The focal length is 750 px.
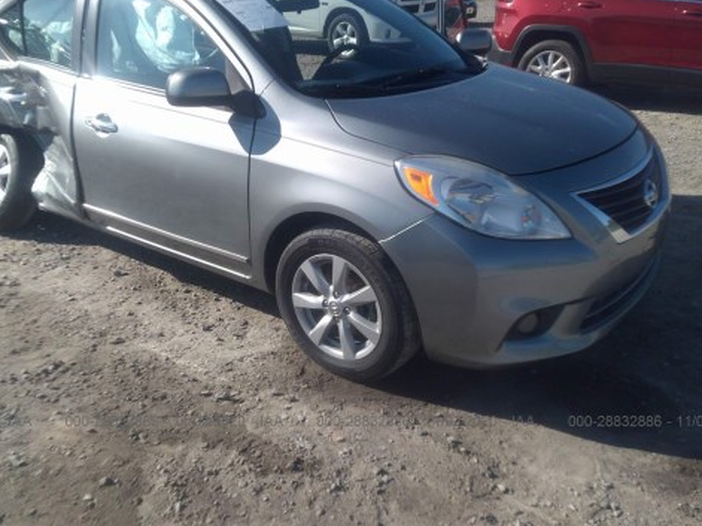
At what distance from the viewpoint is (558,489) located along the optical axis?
109 inches

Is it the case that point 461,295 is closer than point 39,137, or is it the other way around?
point 461,295

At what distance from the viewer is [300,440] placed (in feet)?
9.87

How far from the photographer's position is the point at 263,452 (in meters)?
2.93

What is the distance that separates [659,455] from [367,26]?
8.71 feet

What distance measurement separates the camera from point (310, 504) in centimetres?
267

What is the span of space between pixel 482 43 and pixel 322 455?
311 centimetres

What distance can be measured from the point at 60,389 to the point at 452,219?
1892mm

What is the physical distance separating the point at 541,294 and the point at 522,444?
61 centimetres

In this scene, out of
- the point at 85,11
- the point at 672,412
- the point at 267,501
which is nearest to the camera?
the point at 267,501

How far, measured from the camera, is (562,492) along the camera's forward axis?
276 cm

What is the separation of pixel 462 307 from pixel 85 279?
250 cm

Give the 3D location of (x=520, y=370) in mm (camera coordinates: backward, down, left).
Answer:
(-3509, 492, -778)

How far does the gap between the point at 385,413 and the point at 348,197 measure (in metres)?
0.92

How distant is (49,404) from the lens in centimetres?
320

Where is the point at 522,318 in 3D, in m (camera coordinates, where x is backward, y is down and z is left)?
(-2.92, 0.21, -0.66)

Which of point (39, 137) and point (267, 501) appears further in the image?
point (39, 137)

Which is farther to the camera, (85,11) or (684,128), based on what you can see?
(684,128)

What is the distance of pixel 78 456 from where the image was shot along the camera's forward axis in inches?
114

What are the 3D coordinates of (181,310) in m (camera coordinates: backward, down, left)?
(-4.03, 0.26, 0.93)

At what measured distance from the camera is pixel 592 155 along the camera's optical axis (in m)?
3.23

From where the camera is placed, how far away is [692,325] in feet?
12.7

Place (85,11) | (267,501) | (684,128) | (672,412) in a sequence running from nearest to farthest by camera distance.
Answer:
(267,501) < (672,412) < (85,11) < (684,128)
